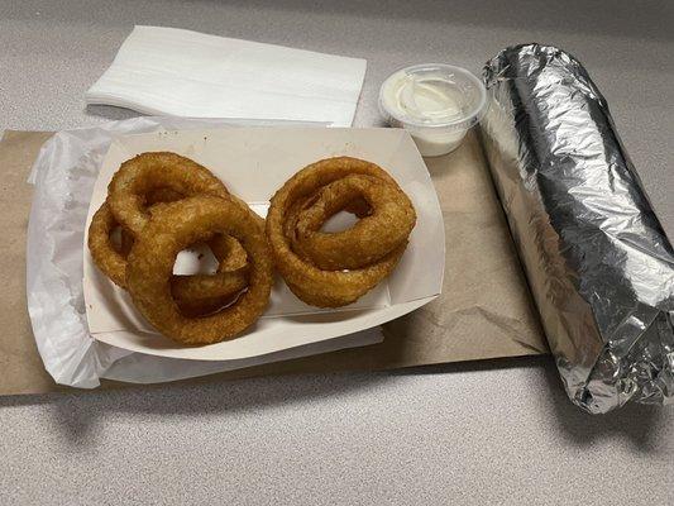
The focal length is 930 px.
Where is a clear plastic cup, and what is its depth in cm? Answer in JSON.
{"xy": [434, 105], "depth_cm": 55.4}
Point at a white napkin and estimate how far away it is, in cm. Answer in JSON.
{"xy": [226, 80], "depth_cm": 58.2}
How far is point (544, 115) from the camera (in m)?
0.511
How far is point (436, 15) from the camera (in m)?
0.657
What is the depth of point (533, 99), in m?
0.520
